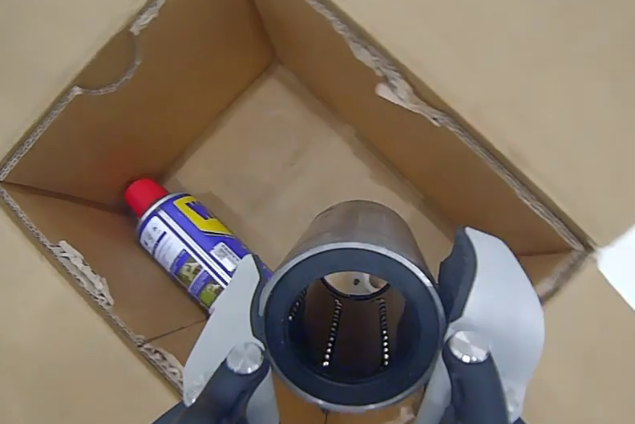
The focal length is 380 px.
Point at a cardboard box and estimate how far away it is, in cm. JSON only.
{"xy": [436, 35], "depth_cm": 21.1}
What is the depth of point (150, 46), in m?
0.257
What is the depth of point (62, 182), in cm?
28.9
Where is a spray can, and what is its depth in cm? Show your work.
Pixel: (179, 232)
Edges: (157, 261), (207, 209)
Span in pixels = sqrt((207 - 157)^2 + (261 - 209)^2) = 72 px
Real span: about 6.1 cm
Distance from the camera = focal length * real span / span in pixels = 380 * 6.1 / 72 = 32.2 cm
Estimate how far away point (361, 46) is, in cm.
22.9
